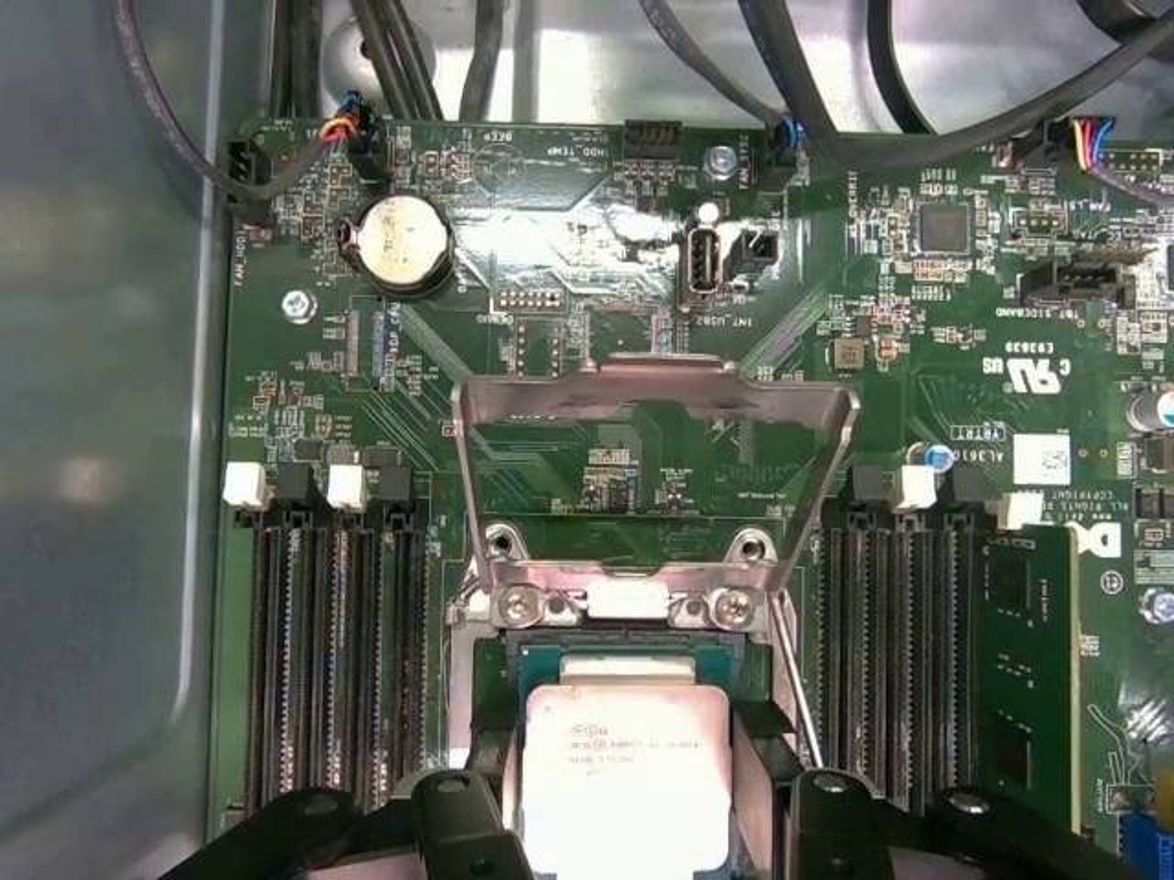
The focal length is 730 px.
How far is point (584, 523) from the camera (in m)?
0.163
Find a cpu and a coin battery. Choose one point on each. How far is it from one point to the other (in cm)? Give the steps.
Cpu: at (624, 778), depth ≈ 14.6 cm
Coin battery: at (406, 241), depth ≈ 15.9 cm
Difference across the image ≈ 12.2 cm
Depth difference = 15.9 - 14.6 = 1.3 cm
Total distance = √(difference across the image² + depth difference²) = √(12.2² + 1.3²) = 12.3 cm
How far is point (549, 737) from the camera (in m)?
0.146
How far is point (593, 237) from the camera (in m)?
0.166
